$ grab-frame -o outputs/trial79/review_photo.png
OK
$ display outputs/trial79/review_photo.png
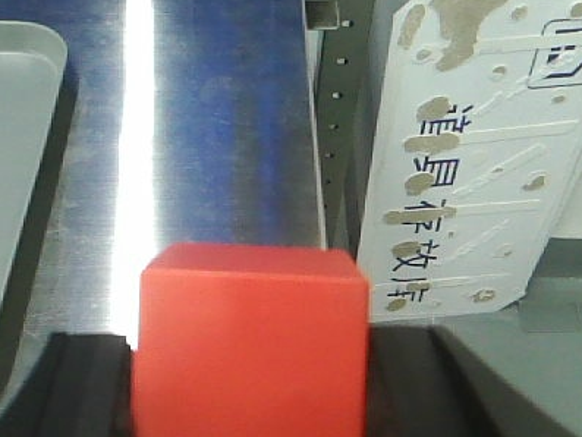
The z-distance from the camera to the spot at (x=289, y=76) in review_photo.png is 414 millimetres.
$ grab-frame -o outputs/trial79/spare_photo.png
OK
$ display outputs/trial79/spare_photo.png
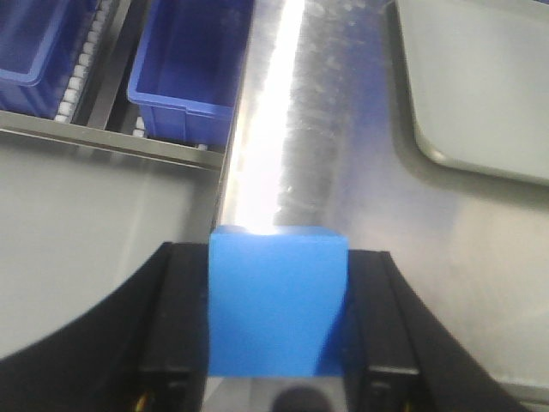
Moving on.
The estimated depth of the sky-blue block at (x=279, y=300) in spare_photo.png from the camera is 103 millimetres.
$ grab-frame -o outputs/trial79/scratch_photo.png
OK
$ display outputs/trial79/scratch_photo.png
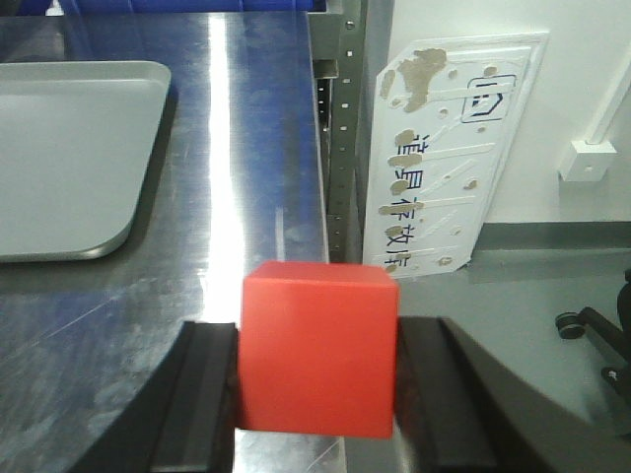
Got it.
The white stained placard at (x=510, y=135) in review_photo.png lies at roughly 964 millimetres from the camera.
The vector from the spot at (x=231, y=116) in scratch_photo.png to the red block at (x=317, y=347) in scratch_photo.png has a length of 376 millimetres.
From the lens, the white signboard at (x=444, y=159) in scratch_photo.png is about 1030 millimetres away.
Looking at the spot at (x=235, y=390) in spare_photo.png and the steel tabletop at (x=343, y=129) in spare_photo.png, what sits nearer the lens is the spot at (x=235, y=390) in spare_photo.png.
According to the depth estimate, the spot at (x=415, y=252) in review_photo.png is 1117 millimetres from the camera.
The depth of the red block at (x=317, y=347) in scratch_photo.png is 104 millimetres.
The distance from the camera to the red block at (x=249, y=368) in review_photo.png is 105 millimetres.
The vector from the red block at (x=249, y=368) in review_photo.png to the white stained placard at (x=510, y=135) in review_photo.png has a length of 917 millimetres.
